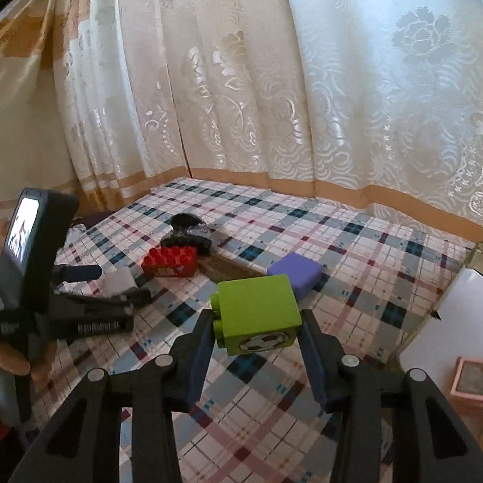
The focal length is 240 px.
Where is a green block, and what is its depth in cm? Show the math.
Location: (257, 315)
Edge pixels: (213, 321), (299, 309)
Span in the image = sqrt((299 - 213)^2 + (321 - 309)^2) = 87 px
Physical span: about 4.2 cm
Distance from the camera = focal length * physical span / span in the image = 240 * 4.2 / 87 = 11.6 cm
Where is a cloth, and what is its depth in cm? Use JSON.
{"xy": [348, 267], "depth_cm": 23.4}
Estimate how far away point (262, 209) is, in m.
0.359
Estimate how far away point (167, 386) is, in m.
0.066
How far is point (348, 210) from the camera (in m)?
0.329
